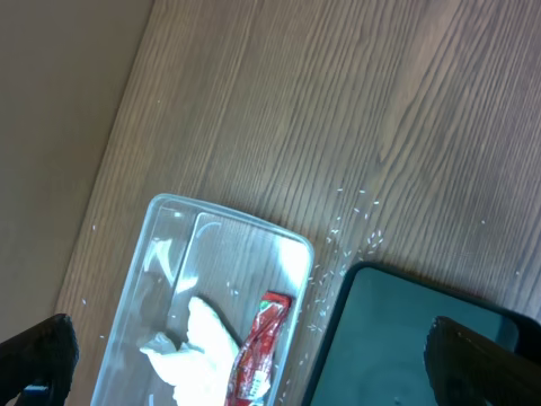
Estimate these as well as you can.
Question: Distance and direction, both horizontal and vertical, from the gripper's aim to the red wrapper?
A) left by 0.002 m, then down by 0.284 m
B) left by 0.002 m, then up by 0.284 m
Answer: A)

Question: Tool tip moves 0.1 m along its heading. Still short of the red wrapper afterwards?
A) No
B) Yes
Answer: B)

